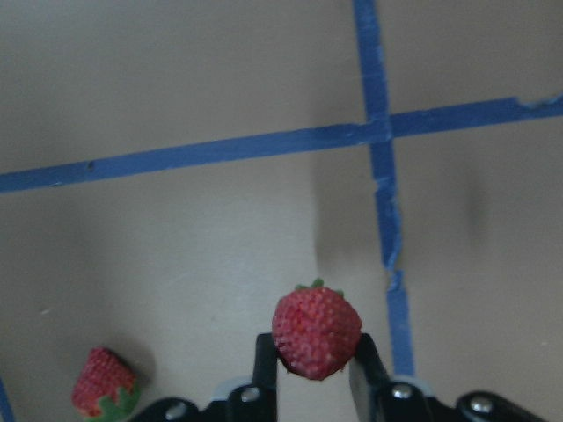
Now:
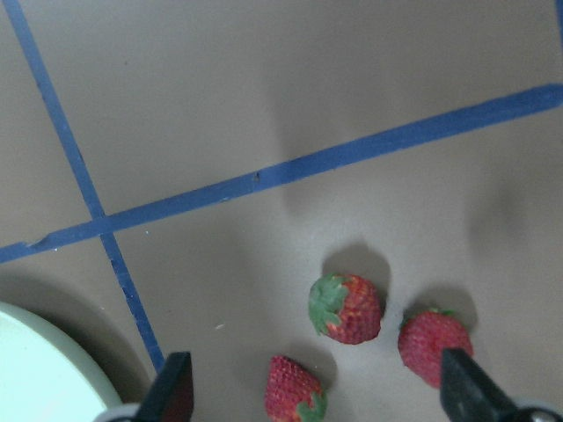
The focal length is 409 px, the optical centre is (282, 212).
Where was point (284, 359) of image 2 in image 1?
[104, 351]
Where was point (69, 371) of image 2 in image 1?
out of view
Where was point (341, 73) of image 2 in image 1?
[175, 80]
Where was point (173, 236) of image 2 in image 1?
[5, 214]
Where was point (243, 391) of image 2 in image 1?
[63, 380]
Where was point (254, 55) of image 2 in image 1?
[96, 48]
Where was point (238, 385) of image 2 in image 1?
[59, 373]
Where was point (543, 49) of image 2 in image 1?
[347, 91]
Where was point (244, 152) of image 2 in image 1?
[80, 141]
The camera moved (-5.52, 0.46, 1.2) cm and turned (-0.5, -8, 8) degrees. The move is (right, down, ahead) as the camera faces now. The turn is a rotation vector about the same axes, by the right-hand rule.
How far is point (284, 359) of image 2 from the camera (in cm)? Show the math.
Same point in image 1: (104, 351)
Lens distortion: small
Without the rotation = (104, 351) rotated by (0.5, 8, -8) degrees = (188, 359)
Parallax in x = 188 - 284 = -96 px
Pixels from centre = 188 - 282 = -94 px
Depth = (focal length * move right - pixels from centre * move ahead) / parallax = (409 * (-5.52) - (-94) * 1.2) / (-96) = (-2257.68 - (-112.8)) / (-96) = -2144.88 / (-96) = 22.3 cm
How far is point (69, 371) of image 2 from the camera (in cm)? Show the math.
Same point in image 1: out of view, so can't triangulate
Estimated depth ~ 26.1 cm
